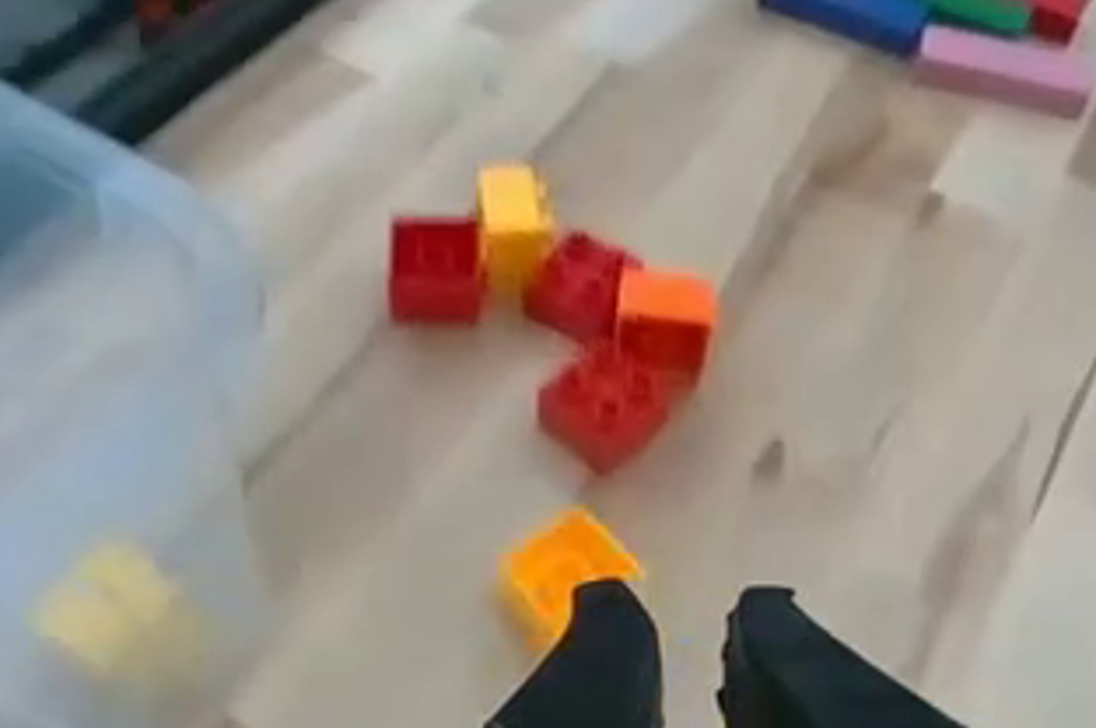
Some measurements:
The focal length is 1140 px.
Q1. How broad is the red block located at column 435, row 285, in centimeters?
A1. Roughly 3.2cm.

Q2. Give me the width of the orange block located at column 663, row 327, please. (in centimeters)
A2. Roughly 3.2cm.

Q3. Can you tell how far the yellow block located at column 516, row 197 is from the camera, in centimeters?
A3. Roughly 40.0cm.

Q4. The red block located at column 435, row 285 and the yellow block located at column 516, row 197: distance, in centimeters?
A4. Roughly 4.3cm.

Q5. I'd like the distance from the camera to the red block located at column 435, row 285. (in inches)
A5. Roughly 15.3in.

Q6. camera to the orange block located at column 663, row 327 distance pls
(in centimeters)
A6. Roughly 37.5cm.

